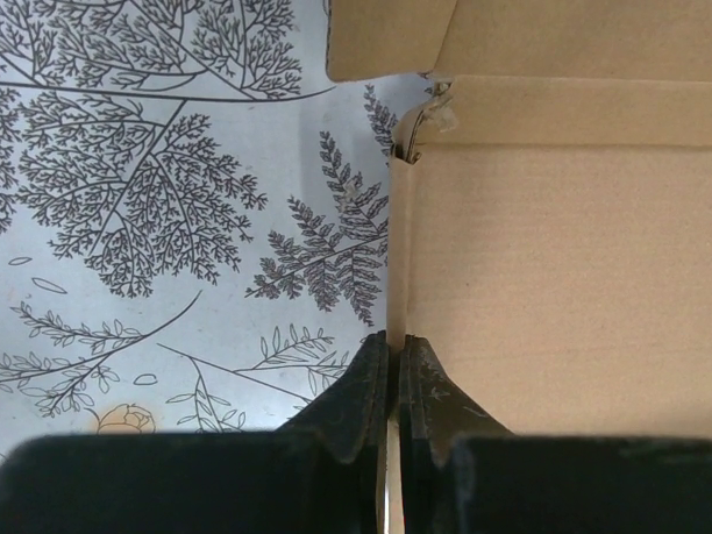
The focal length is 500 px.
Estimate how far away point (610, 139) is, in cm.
15.4
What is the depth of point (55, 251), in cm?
14.0
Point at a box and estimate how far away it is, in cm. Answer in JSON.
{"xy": [643, 208], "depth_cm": 16.4}
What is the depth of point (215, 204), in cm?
14.3
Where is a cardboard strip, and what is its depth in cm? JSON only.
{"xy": [517, 111], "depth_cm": 14.4}
